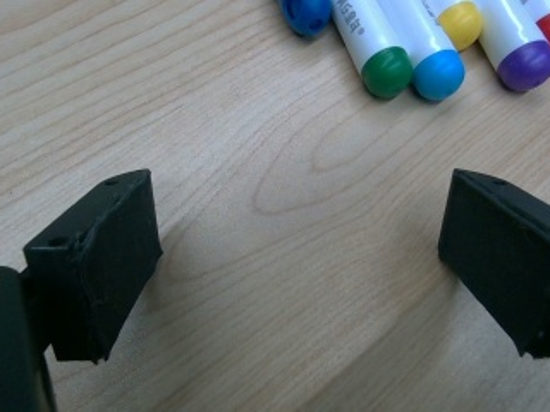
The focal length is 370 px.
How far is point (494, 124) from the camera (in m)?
0.119
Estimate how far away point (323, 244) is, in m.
0.102
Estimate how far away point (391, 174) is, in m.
0.111
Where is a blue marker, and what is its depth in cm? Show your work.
Position in the image: (303, 21)
Endpoints: (286, 18), (329, 18)
Size in pixels = 329 - 286 = 43 px
True size ~ 1.4 cm
Distance from the camera = focal length * true size / size in pixels = 370 * 1.4 / 43 = 12.0 cm
